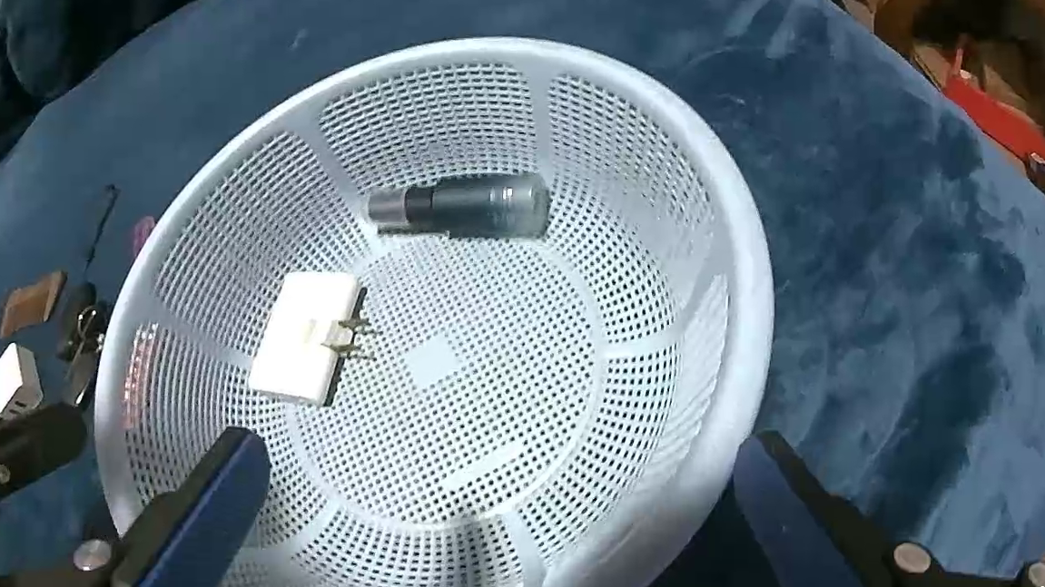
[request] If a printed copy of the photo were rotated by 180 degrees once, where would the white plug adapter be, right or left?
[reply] Right.
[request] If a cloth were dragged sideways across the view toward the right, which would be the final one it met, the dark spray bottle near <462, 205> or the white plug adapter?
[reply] The dark spray bottle.
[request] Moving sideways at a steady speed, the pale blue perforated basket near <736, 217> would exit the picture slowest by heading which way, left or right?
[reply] Left.
